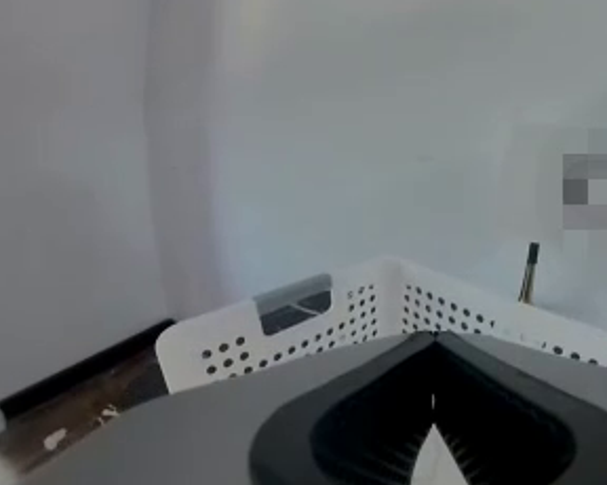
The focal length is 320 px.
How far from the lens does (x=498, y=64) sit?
440 mm

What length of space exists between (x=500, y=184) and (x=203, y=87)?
0.977 metres

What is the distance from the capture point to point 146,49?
1.248 m

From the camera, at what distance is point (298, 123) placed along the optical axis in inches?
31.71

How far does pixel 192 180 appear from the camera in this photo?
121.9 cm

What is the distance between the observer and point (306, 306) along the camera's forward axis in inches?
13.49

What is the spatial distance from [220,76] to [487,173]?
2.818ft

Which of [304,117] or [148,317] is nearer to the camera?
[304,117]

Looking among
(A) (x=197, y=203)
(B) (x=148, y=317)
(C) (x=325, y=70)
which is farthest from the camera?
(B) (x=148, y=317)

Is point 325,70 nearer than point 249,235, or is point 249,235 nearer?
point 325,70

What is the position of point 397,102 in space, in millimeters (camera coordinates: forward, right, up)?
(606, 183, 293)

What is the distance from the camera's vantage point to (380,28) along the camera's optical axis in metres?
0.575

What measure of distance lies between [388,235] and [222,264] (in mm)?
718

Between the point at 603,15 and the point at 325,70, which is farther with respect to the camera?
the point at 325,70

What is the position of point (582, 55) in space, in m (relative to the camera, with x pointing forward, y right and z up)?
(0.332, 0.453, 0.311)

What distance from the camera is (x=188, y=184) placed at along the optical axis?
1.248 m

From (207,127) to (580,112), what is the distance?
1.074 m

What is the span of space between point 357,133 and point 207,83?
0.611 meters

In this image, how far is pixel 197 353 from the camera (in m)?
0.298

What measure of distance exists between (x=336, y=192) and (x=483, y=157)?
14.79 inches

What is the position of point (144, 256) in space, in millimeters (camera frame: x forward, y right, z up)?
(1563, -741, -79)

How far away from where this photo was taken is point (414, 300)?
1.180ft

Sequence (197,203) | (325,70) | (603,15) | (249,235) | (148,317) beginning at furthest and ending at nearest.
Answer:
(148,317) → (197,203) → (249,235) → (325,70) → (603,15)
